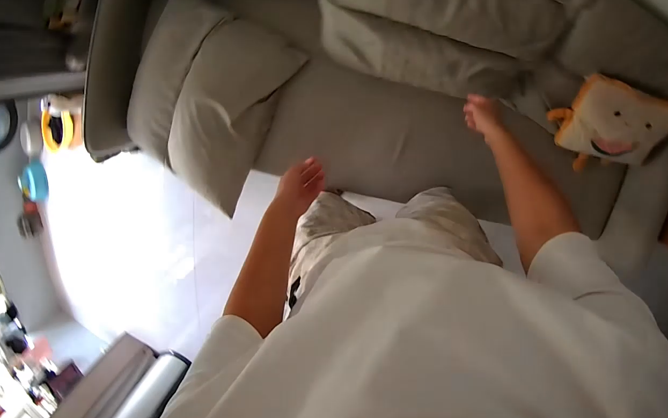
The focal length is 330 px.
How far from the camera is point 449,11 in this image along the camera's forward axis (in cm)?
56.3

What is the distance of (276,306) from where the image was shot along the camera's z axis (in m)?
0.522

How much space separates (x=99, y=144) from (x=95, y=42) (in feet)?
1.226

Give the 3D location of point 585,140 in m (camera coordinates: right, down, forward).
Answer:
(0.740, -0.186, 0.758)

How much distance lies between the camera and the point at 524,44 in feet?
1.964

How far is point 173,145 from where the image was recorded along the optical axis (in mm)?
1021

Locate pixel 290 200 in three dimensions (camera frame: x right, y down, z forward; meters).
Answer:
(-0.076, -0.014, 0.574)

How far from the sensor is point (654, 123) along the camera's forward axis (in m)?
0.560

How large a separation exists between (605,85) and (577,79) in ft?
0.312

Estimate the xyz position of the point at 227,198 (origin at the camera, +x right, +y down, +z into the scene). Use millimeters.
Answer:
(-359, -29, 1070)

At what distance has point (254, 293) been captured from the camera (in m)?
0.514

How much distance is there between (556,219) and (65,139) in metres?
2.511

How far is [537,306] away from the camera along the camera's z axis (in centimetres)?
23.6

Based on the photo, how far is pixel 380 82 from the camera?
906 mm

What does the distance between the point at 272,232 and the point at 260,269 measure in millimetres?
64

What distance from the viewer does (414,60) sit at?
2.424ft
